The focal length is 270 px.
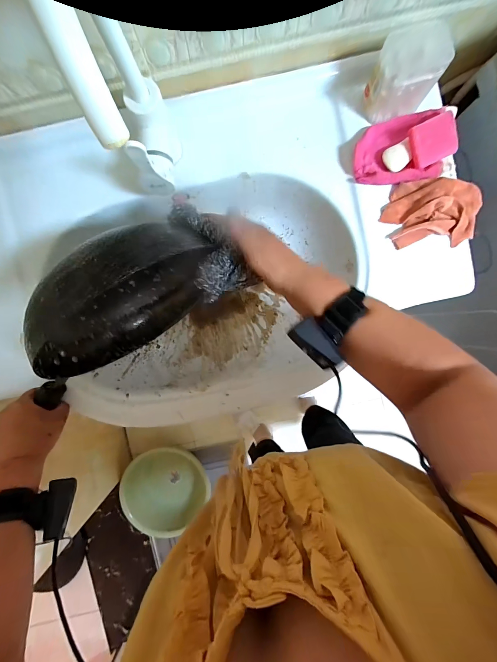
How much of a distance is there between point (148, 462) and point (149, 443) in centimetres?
7.5

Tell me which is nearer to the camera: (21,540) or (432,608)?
(432,608)

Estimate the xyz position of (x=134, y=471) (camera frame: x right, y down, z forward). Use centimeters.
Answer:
(-48.6, 59.8, 116.7)

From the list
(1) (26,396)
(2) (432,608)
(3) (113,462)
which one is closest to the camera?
(2) (432,608)

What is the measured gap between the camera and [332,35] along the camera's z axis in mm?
398

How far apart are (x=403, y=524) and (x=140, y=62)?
0.570 m

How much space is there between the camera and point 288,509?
0.238 metres

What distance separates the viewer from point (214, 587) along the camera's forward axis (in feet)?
0.672

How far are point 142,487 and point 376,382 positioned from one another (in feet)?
3.960

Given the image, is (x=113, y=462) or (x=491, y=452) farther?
(x=113, y=462)

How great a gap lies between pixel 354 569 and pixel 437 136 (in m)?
0.539

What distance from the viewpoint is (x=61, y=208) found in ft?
1.490

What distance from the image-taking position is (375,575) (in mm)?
161

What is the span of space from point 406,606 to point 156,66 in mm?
590

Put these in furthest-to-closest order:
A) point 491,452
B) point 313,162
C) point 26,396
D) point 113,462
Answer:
1. point 113,462
2. point 313,162
3. point 26,396
4. point 491,452

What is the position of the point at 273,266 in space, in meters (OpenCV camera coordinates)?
(0.031, -0.079, 0.335)

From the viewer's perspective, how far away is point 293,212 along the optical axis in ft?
1.687

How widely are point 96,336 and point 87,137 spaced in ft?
1.060

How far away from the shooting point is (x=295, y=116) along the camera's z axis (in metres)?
0.443

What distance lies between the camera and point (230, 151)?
0.460 metres

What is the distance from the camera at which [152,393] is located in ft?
1.532

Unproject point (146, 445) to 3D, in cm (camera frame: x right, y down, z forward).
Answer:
(-45.8, 51.3, 123.2)

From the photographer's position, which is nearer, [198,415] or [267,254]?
[267,254]
